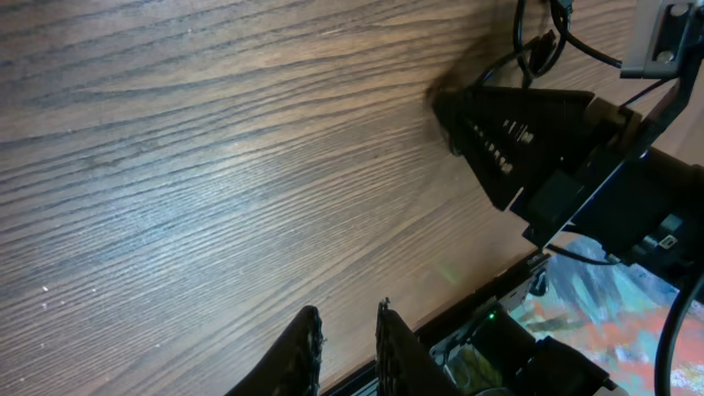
Given the spot at (x=679, y=139) and the spot at (x=370, y=351), the farther one from the lens is the spot at (x=679, y=139).
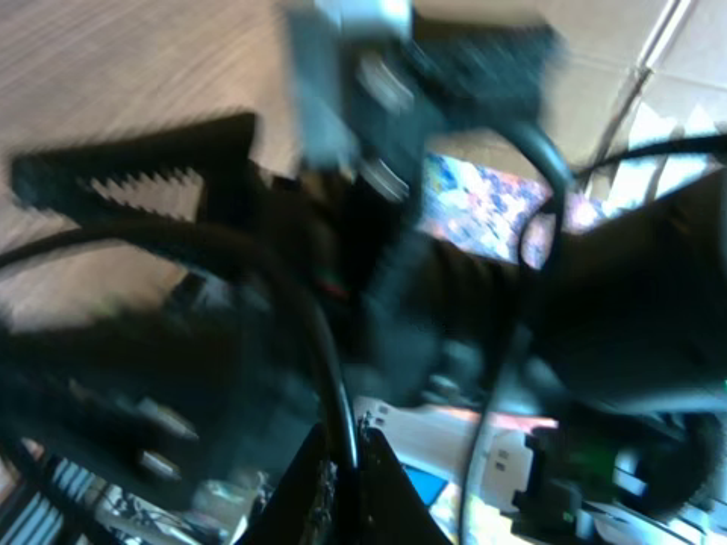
Given the spot at (x=106, y=137) and the spot at (x=371, y=77), the farther one from the lens is the spot at (x=106, y=137).
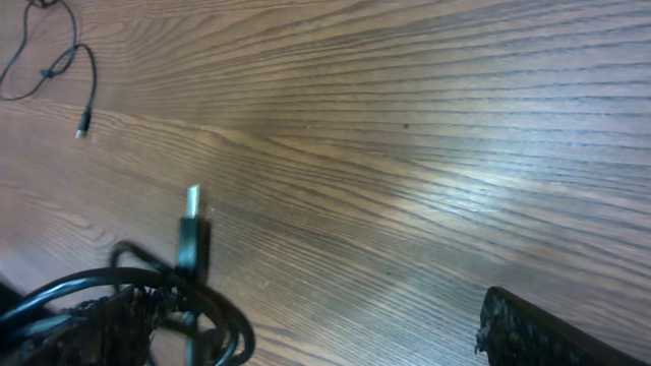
Given the spot at (x=80, y=313) and the spot at (x=116, y=261), the farther one from the lens is the spot at (x=116, y=261).
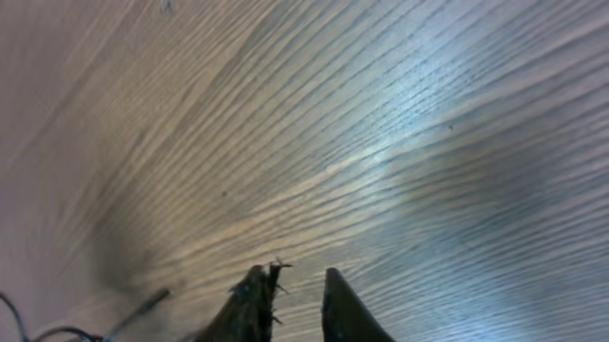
Given the spot at (x=330, y=114) and the spot at (x=561, y=114), the farther one from the lens is the spot at (x=330, y=114).
